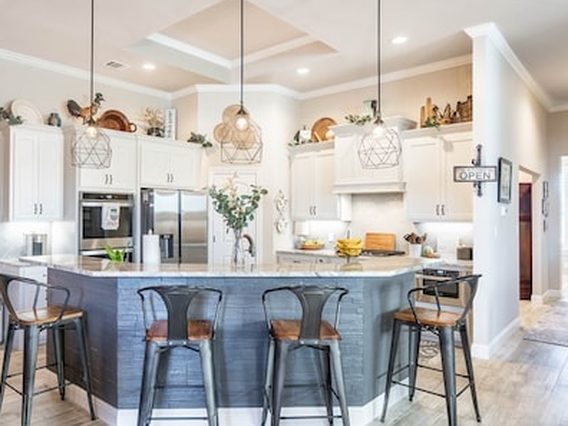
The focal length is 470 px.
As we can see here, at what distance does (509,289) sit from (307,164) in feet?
9.10

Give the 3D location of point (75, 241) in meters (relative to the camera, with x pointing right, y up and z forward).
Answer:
(-2.29, -0.31, 4.93)

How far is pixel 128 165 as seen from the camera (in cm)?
535

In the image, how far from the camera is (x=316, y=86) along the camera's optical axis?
6.39 meters

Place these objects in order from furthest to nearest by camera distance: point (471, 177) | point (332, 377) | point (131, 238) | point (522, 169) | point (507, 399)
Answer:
1. point (522, 169)
2. point (131, 238)
3. point (471, 177)
4. point (507, 399)
5. point (332, 377)

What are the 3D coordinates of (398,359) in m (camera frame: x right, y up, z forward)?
(0.81, -1.05, 3.45)

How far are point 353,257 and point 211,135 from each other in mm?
3187

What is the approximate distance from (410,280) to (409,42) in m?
2.55

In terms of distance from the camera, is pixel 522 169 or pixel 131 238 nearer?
pixel 131 238

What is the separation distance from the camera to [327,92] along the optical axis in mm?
6488

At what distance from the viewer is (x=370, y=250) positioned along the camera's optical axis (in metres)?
5.90

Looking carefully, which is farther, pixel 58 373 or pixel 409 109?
pixel 409 109

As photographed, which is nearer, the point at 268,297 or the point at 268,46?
the point at 268,297

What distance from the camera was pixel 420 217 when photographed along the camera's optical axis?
5426 mm

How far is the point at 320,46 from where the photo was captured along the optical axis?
5193 millimetres

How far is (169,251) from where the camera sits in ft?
18.3

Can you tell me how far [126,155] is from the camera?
535 centimetres

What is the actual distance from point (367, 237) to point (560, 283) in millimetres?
4199

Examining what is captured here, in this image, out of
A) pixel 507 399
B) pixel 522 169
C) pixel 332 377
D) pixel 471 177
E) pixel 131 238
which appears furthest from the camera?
pixel 522 169

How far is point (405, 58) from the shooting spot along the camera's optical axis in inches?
210

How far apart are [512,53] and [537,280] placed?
400cm

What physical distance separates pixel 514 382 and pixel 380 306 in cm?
161

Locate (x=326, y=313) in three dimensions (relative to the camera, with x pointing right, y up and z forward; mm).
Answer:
(265, -651, 3079)
